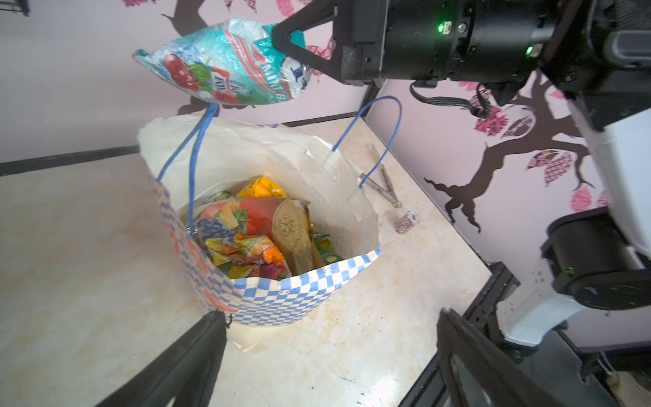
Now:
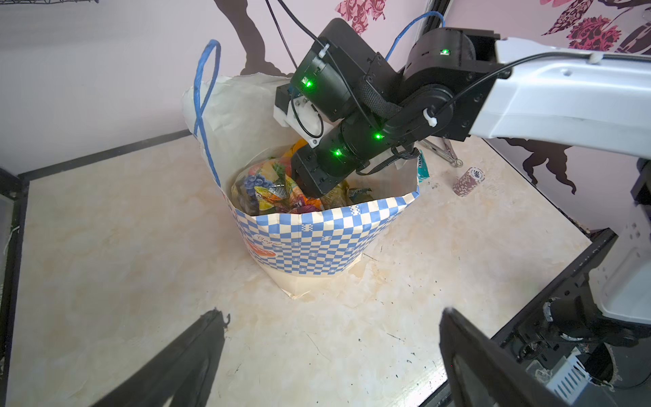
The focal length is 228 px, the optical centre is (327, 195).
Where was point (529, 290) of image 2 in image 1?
hidden
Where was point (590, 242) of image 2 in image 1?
[490, 274]
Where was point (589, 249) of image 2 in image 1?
[490, 279]
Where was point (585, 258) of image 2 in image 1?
[487, 287]
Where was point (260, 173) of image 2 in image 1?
[219, 218]
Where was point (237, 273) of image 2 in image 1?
[177, 326]
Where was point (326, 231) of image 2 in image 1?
[301, 294]
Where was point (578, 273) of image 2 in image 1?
[484, 301]
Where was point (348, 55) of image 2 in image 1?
moved
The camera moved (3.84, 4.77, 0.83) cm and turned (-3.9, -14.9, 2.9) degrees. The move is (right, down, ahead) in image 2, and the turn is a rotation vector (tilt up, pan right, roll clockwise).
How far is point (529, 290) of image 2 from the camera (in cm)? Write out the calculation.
Same point in image 1: hidden, so can't triangulate
Depth by eye ≈ 48.5 cm
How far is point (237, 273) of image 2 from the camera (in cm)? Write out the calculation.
Same point in image 1: (177, 326)
Lens distortion: small, but non-square pixels can throw off triangulation
Depth by eye ≈ 43.9 cm
